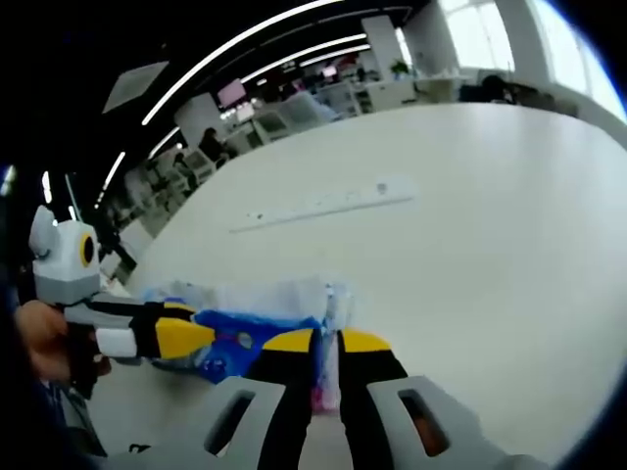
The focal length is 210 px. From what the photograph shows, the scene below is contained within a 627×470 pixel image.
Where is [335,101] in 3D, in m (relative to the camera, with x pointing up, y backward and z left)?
(1.837, -2.338, -0.164)

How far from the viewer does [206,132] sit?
2436mm

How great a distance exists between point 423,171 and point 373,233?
145 millimetres

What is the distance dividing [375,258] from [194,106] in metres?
5.590

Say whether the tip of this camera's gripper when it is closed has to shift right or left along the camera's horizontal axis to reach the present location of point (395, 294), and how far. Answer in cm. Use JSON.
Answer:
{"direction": "right", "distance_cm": 4.8}

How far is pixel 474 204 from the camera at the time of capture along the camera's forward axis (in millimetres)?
195

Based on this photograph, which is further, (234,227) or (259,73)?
(259,73)

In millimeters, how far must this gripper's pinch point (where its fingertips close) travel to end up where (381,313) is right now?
44

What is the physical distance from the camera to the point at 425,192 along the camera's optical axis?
0.240 metres

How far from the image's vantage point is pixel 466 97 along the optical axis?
142.5 centimetres

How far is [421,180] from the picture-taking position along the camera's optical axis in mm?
261

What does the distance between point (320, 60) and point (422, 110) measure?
5.314 meters

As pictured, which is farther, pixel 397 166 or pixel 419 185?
pixel 397 166

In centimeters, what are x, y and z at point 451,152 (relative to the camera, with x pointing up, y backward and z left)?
(15.3, -29.3, -22.5)

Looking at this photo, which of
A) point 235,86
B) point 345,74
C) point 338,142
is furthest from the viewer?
point 345,74

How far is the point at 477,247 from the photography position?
15.8cm

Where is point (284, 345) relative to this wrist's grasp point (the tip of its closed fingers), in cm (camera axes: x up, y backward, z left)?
(0.7, 4.3, 2.9)

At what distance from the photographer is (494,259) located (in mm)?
141

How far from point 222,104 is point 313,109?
6.364 ft

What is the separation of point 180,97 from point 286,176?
17.926 feet

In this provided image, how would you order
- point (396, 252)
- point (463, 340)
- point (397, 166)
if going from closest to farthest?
point (463, 340) → point (396, 252) → point (397, 166)

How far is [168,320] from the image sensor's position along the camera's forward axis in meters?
0.113

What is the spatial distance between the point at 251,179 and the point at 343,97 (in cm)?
252.3

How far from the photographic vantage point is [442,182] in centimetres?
24.3

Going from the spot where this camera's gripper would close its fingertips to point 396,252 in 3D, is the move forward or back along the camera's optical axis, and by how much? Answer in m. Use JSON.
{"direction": "forward", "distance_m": 0.065}

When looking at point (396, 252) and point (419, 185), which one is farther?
point (419, 185)

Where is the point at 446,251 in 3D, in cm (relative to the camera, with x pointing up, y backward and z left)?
(-1.2, -17.0, -11.5)
